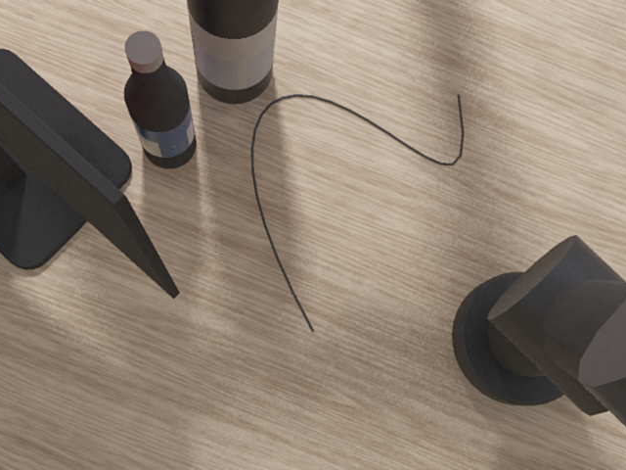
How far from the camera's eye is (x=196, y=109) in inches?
33.24

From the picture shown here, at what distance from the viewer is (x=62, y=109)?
82.0 centimetres

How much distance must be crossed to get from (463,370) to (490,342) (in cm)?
4.6

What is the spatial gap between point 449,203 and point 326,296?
6.98 inches

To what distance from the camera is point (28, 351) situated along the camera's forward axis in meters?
0.77

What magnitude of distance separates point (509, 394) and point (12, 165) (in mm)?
562

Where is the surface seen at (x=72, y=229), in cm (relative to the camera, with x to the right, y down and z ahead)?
(-25.7, -0.6, 79.1)

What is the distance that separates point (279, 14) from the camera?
0.88 meters

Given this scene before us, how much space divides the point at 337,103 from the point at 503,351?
13.09 inches

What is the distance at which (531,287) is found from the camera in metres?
0.63

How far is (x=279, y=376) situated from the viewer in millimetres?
787

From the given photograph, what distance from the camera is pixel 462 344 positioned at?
779 mm

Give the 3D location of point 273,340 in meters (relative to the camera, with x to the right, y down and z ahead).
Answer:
(-0.042, 0.112, 0.794)

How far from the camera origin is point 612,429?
0.81 meters

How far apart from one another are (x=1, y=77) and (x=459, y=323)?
1.867ft

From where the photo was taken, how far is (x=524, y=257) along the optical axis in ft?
2.76

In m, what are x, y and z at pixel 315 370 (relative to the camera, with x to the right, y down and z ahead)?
(0.003, 0.144, 0.791)
